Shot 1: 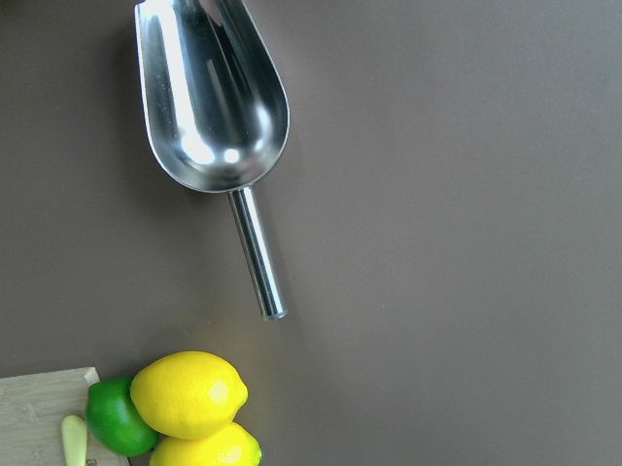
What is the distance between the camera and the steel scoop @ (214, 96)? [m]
0.317 m.
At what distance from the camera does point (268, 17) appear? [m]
0.319 m.
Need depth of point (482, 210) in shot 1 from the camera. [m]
0.348 m.
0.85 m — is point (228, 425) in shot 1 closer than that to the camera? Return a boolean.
True
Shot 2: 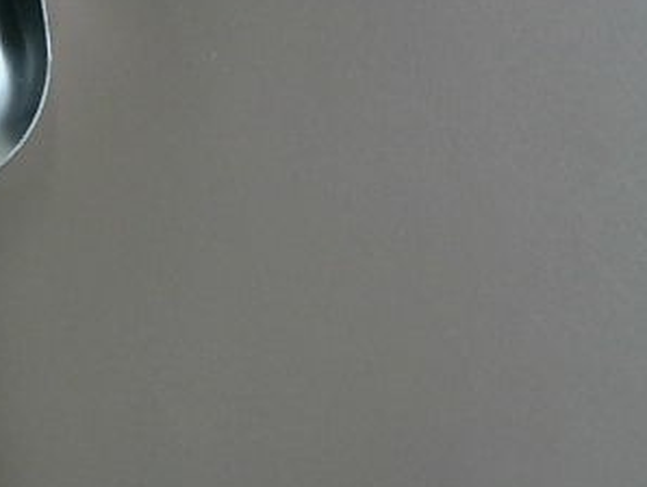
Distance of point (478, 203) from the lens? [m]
0.418 m.
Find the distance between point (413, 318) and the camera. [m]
0.423 m.
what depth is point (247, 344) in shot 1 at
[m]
0.387 m.
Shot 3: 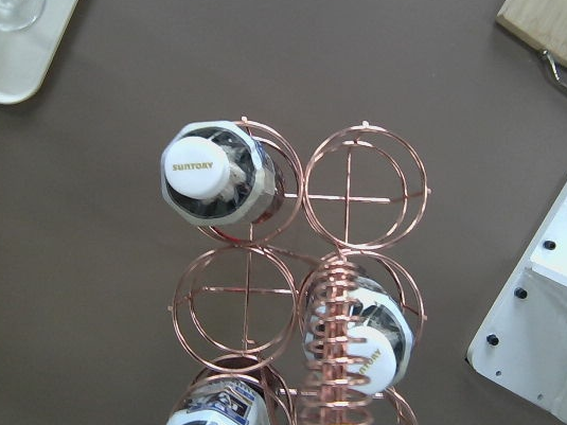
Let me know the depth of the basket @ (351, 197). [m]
0.503 m.
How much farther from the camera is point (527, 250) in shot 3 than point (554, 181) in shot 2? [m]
0.094 m.
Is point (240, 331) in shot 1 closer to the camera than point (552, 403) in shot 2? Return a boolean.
True
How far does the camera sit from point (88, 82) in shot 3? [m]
0.468 m.
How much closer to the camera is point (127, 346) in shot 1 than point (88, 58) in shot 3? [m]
0.073 m.
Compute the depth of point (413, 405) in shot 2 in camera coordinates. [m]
0.431 m.
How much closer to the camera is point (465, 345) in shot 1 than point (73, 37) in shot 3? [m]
0.083 m.
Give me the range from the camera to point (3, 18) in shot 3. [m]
0.455 m.
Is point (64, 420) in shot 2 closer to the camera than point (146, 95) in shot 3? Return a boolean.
True
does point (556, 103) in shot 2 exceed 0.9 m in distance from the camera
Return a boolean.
False
